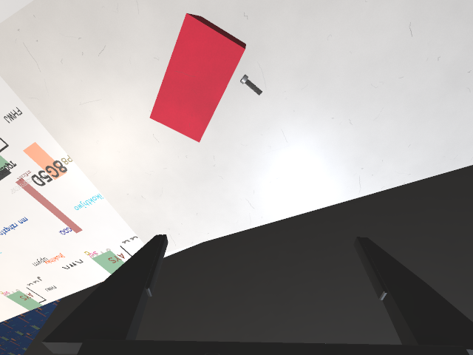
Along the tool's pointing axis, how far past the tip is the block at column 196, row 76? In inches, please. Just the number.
4.0
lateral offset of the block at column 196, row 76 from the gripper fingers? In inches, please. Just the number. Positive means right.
-1.6
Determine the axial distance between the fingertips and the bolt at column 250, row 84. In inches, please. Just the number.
5.9
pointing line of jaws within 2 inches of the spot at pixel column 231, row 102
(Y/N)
Y
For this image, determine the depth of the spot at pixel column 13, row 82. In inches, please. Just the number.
9.1
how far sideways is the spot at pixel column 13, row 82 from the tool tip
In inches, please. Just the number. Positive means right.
-8.8
